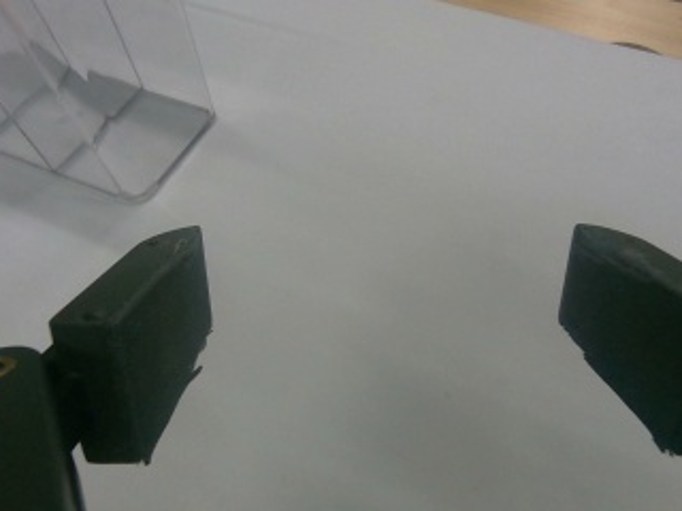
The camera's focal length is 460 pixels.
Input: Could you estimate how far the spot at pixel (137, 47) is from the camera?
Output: Approximately 16.8 centimetres.
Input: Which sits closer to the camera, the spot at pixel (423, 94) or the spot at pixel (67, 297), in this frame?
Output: The spot at pixel (67, 297).
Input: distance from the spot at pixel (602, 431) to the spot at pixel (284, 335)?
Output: Approximately 10.3 centimetres.
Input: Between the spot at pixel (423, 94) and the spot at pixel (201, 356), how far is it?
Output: Approximately 15.8 centimetres.
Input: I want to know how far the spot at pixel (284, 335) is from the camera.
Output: Approximately 15.6 centimetres.
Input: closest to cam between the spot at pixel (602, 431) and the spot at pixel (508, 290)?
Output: The spot at pixel (602, 431).
